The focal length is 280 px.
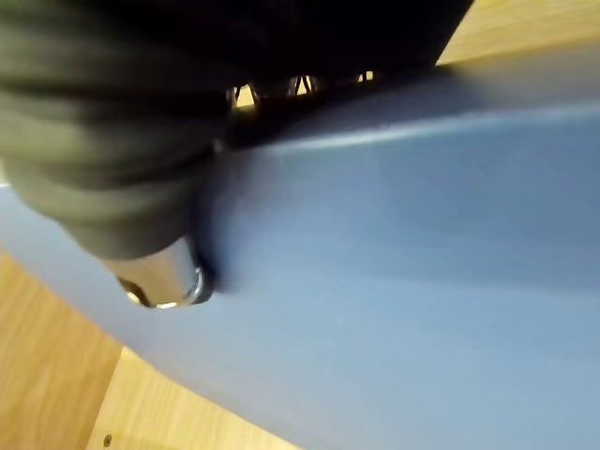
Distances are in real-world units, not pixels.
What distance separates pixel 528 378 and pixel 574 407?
16 mm

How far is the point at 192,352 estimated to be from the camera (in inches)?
5.87

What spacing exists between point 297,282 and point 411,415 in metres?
0.08

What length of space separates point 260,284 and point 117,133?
5.3 centimetres

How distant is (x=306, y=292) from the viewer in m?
0.08

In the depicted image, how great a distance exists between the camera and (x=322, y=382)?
0.12 meters

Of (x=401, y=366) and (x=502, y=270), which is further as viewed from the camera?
(x=401, y=366)

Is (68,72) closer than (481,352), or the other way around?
(68,72)

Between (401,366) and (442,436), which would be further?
(442,436)

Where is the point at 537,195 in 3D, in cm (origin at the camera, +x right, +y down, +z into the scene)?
(3.8, -0.6, 4.3)

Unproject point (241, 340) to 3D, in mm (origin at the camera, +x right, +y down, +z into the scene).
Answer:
(-21, 43, 117)

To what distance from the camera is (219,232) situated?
0.08 metres

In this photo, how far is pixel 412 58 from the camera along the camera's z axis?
68 millimetres

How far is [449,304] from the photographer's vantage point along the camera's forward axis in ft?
0.21

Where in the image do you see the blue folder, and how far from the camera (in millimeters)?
[403, 263], 60 millimeters

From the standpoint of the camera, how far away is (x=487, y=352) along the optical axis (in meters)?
0.07

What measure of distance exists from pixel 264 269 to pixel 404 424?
0.315 ft

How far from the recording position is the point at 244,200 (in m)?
0.07
